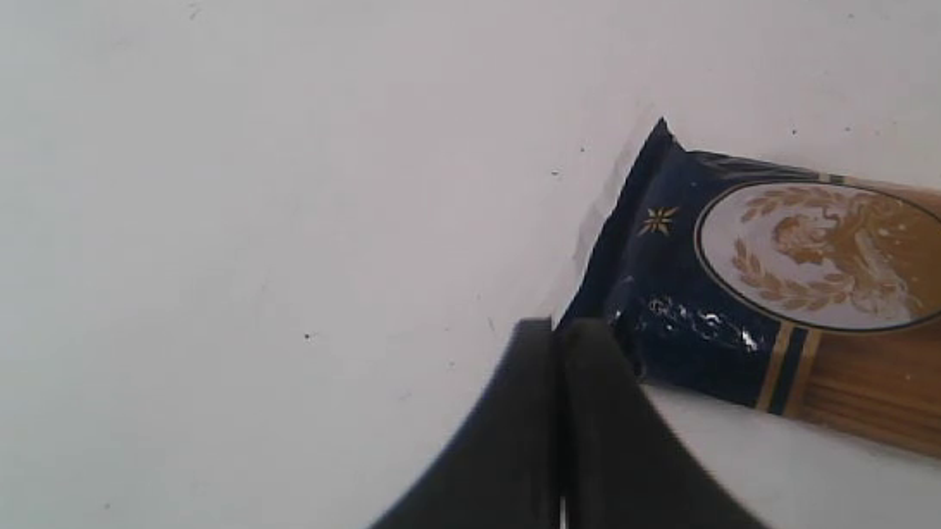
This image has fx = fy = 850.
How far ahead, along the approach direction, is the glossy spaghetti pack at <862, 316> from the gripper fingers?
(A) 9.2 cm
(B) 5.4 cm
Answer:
A
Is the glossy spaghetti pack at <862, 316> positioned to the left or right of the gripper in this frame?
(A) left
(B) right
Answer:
B
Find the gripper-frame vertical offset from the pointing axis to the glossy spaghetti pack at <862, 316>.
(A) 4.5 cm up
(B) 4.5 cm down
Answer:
B
